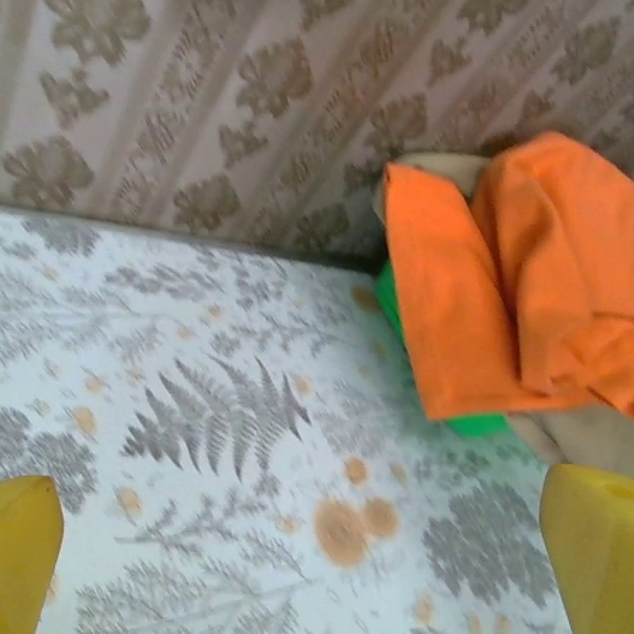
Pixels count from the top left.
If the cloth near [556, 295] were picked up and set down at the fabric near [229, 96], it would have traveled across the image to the left.
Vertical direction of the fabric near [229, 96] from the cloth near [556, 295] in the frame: up
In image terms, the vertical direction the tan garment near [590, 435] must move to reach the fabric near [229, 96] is up.
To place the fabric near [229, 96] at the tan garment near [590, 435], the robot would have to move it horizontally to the right in the image.
